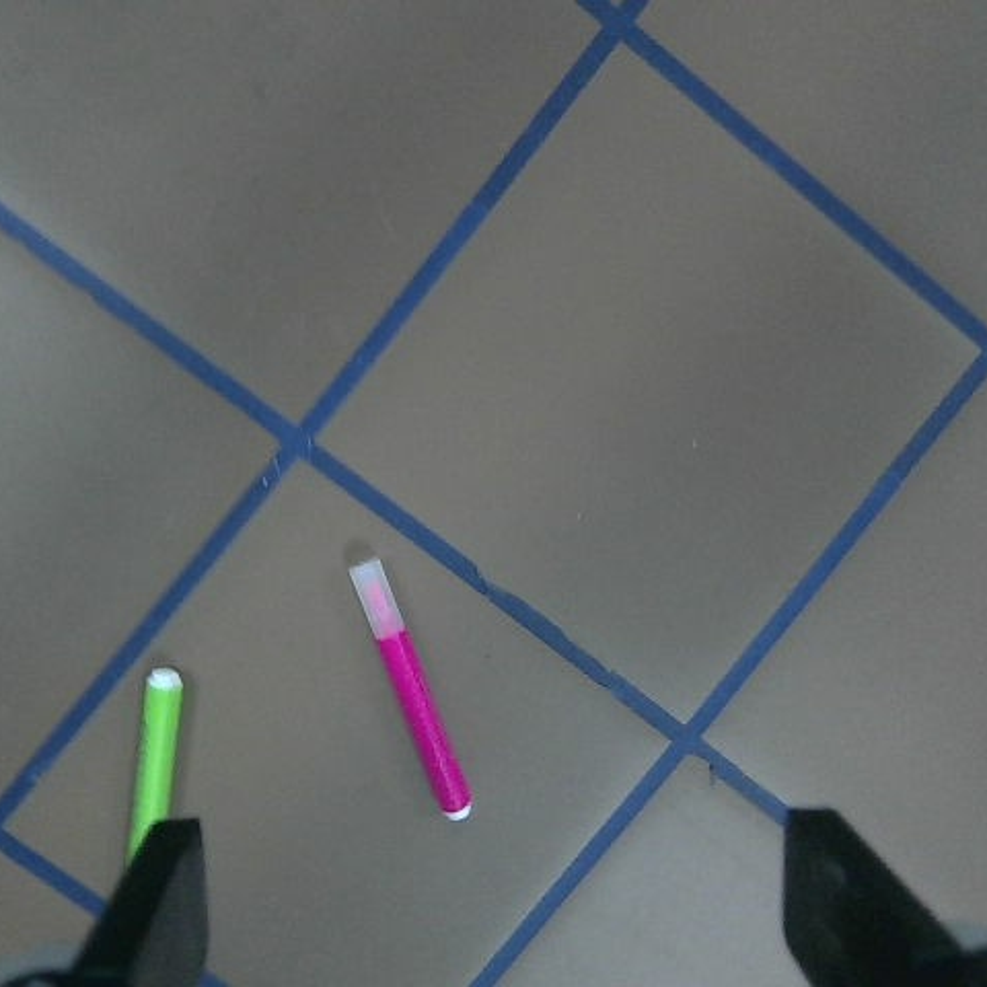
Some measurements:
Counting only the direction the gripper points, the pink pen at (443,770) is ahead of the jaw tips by 29 centimeters.
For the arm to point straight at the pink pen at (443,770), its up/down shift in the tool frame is 10 centimeters down.
